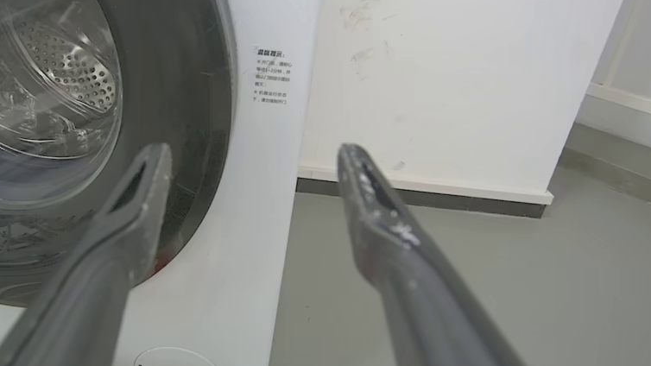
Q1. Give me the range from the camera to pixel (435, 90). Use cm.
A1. 99.8 cm

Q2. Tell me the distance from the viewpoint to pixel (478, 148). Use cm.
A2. 107.2 cm

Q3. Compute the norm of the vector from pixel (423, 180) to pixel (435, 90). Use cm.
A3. 23.7 cm

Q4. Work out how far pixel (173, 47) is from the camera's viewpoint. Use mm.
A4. 295 mm

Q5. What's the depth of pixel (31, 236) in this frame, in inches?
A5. 15.8 in

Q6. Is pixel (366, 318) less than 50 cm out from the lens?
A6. No

